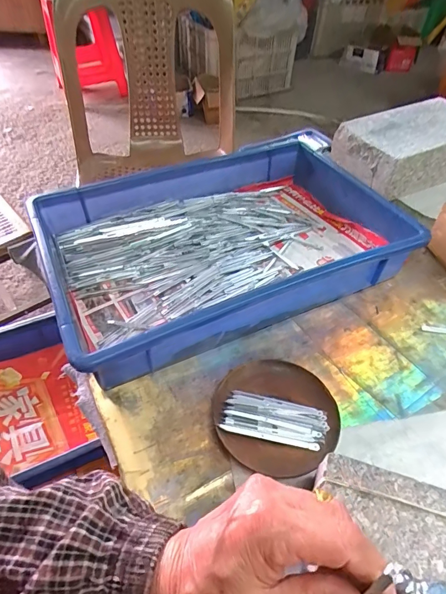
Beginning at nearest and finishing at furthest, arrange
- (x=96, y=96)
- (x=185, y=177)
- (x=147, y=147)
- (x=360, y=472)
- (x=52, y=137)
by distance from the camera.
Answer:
(x=360, y=472), (x=185, y=177), (x=147, y=147), (x=52, y=137), (x=96, y=96)

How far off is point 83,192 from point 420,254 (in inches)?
18.40

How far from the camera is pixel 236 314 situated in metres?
0.393

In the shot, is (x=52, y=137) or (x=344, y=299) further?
(x=52, y=137)

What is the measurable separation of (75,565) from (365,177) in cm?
63.1

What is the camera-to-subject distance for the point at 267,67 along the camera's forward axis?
2.028 m

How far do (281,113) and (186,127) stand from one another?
48.4cm

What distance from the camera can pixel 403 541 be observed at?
25.8 centimetres

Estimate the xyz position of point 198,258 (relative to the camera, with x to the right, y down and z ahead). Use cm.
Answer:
(-3.2, -5.1, 51.2)

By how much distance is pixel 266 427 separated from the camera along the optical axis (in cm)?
35.9

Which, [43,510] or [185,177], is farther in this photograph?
[185,177]

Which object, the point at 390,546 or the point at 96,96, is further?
the point at 96,96

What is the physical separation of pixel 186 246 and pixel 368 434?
0.310 meters

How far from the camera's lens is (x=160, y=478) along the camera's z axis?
34.2cm

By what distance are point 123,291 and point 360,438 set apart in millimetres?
313

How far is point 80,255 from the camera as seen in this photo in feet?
1.696

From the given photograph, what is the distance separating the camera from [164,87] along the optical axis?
906 mm

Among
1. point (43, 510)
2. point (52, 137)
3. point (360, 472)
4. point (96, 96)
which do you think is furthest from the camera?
point (96, 96)

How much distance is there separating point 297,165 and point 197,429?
17.90 inches

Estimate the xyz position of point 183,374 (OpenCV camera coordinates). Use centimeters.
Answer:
(-4.2, 8.3, 41.8)

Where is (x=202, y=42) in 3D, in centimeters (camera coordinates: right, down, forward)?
(-9.3, -116.8, 178.8)

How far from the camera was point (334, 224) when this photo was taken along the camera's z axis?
23.17 inches

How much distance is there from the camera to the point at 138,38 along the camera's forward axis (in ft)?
2.664
